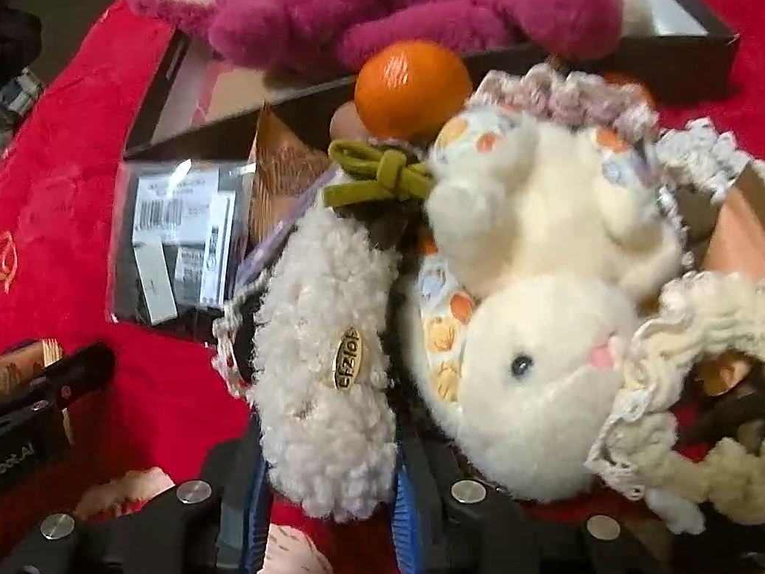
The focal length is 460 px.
If objects in the photo were listed from top to bottom, which of the magenta plush rabbit or the white fluffy plush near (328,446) would come earlier? Answer: The magenta plush rabbit
If a point cloud filter discards everything beyond a cutoff distance, which of the white fluffy plush or the magenta plush rabbit could survive while the other is cut? Answer: The white fluffy plush
If this photo were turned upside down, which would then appear lower in it: the magenta plush rabbit or the white fluffy plush? Answer: The magenta plush rabbit
